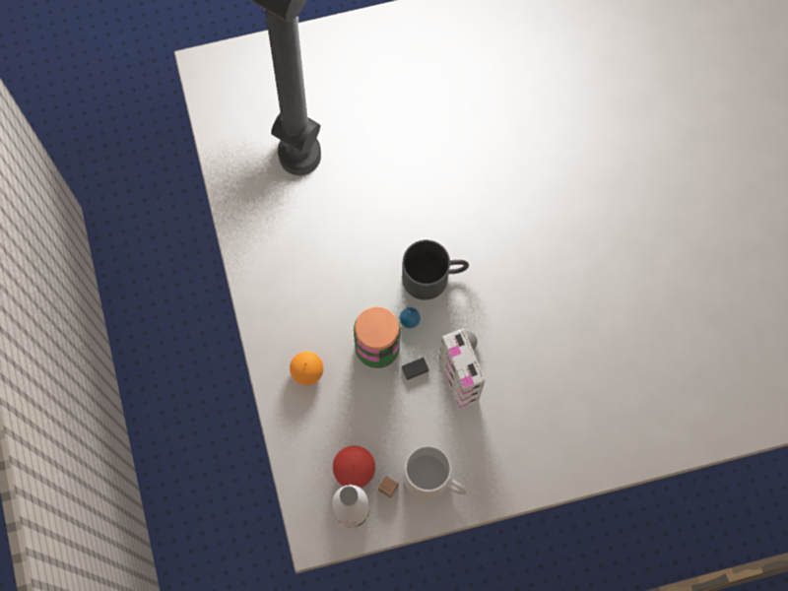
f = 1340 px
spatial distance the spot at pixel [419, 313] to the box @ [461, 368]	0.21 m.
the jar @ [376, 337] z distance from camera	2.33 m.
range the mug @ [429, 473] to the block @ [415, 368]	0.19 m.
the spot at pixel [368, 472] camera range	2.35 m.
